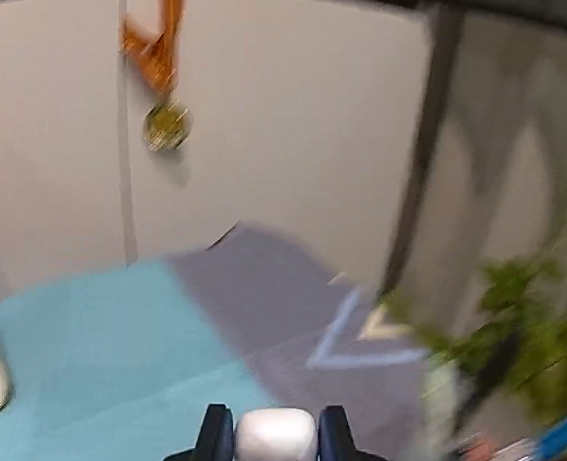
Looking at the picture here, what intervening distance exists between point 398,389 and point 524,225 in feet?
1.740

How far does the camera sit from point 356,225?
85.0 centimetres

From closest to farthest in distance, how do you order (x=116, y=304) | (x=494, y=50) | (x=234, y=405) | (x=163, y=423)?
(x=163, y=423) → (x=234, y=405) → (x=116, y=304) → (x=494, y=50)

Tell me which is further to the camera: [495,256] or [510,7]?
[495,256]

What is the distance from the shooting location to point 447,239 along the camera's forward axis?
2.990 feet

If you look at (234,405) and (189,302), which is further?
(189,302)

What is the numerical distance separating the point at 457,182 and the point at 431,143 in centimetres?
9.5

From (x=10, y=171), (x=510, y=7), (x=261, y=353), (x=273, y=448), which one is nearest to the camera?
(x=273, y=448)

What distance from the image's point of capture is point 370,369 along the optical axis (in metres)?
0.349

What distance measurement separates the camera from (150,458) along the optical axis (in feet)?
0.822

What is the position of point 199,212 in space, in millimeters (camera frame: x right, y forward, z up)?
(-128, 671, 30)

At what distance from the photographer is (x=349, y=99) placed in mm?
713

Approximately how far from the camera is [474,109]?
78.8 cm

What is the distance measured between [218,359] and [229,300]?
8.5 centimetres

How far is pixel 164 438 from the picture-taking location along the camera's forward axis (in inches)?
10.51

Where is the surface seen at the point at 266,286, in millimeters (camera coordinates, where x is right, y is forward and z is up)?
(-17, 445, -56)

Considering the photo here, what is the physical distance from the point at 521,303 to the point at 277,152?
0.422 meters

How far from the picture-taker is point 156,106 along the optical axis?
0.563m

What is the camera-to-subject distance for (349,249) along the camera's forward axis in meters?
0.869

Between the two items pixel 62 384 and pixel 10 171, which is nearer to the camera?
pixel 62 384

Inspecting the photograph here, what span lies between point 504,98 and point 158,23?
0.608 metres

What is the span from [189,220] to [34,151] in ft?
0.850

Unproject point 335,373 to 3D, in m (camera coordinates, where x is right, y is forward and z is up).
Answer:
(0.042, 0.341, -0.114)
